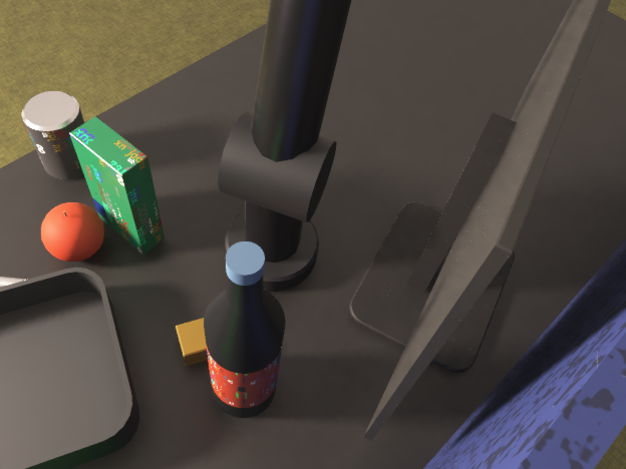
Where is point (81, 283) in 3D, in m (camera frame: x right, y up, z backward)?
(-0.290, -0.061, -0.718)

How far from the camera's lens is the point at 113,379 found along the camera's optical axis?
0.679 metres

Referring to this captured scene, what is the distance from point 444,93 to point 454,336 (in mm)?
453

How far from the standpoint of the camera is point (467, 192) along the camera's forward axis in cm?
60.7

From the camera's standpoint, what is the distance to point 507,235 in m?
0.270

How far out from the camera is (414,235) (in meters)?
0.829

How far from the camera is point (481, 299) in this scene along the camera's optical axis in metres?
0.783

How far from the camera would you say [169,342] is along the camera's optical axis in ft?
2.345

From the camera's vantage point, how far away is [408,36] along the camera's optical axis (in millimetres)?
1083

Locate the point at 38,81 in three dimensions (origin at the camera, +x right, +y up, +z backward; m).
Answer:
(-0.894, 0.499, -1.860)

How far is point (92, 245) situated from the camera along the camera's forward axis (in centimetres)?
73.0

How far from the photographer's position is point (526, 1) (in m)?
1.176

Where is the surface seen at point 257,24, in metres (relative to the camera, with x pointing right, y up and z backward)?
(-0.203, 0.765, -2.118)

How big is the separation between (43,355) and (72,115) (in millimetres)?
311

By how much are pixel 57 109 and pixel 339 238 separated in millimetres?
419

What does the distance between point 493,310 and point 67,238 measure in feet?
1.808
